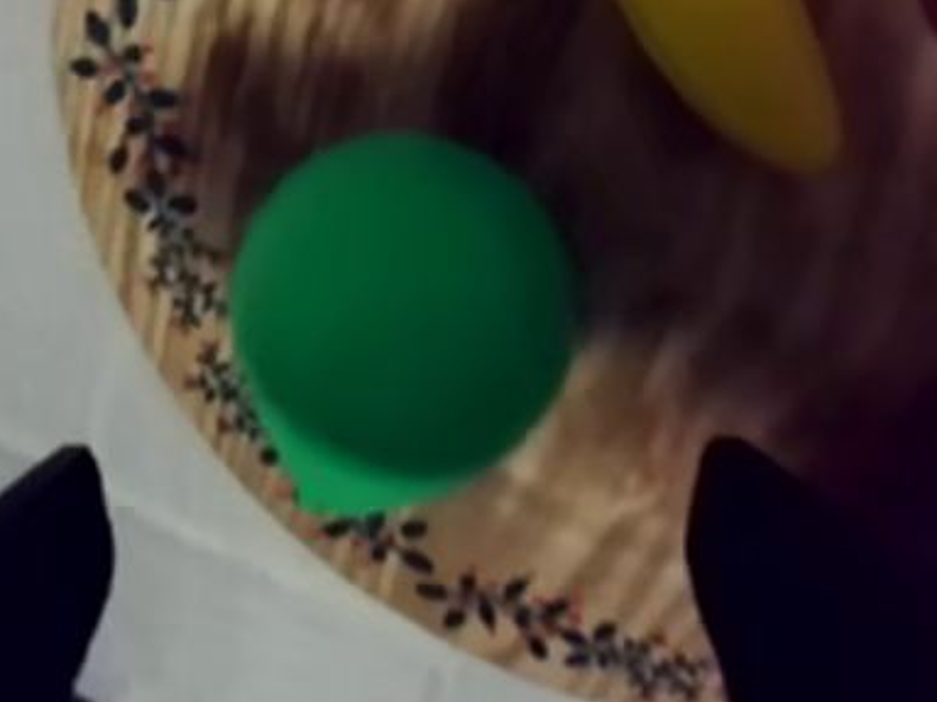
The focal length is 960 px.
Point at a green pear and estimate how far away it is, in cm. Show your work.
Pixel: (404, 316)
Endpoints: (324, 152), (477, 472)
Size in pixels = sqrt((477 - 324)**2 + (472 - 152)**2) = 355 px
Actual size ~ 6.2 cm
Distance = focal length * actual size / size in pixels = 960 * 6.2 / 355 = 16.8 cm
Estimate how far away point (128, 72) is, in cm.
20.5
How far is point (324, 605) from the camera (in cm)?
26.3
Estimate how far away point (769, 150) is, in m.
0.155
